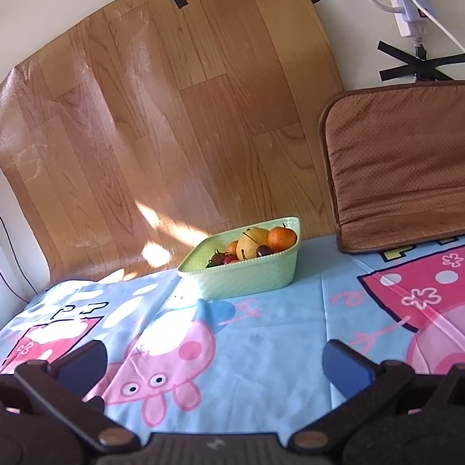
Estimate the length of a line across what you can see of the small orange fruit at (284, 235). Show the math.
True size ≈ 4.2 cm
Opposite edges: (267, 244), (294, 231)
Size in the image = √((294 − 267)² + (244 − 231)²) = 30 px
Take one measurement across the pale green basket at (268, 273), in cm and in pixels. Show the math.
True size ≈ 16.2 cm
Opposite edges: (178, 274), (297, 249)
Size in the image = √((297 − 178)² + (274 − 249)²) = 122 px
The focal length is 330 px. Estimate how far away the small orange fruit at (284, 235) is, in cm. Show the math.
Depth = focal length × true size / size in the image = 330 × 4.2 / 30 = 46.2 cm
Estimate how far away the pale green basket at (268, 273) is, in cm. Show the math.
Depth = focal length × true size / size in the image = 330 × 16.2 / 122 = 43.8 cm
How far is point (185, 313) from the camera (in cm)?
45.0
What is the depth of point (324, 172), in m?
0.550
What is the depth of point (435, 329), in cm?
24.8
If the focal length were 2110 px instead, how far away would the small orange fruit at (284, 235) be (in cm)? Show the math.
Depth = focal length × true size / size in the image = 2110 × 4.2 / 30 = 295.4 cm
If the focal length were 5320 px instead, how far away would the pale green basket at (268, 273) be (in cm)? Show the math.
Depth = focal length × true size / size in the image = 5320 × 16.2 / 122 = 706.4 cm
